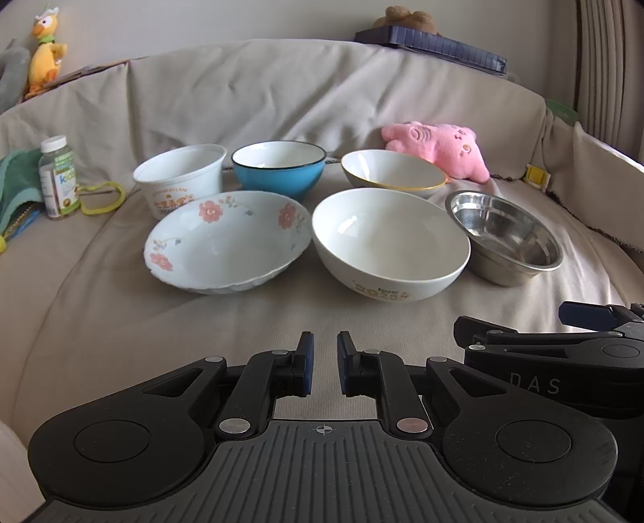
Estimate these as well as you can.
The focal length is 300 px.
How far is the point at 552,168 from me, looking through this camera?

Relative to the camera, the point at 552,168 sits at a depth of 62.7 centimetres.

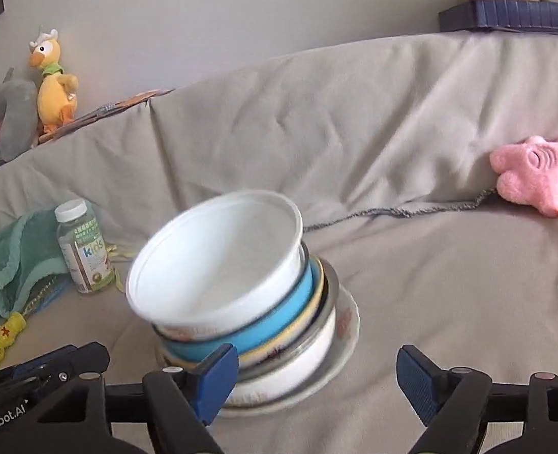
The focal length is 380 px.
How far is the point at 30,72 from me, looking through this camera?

Relative to the camera, the point at 30,72 sits at a depth of 86.4 centimetres.

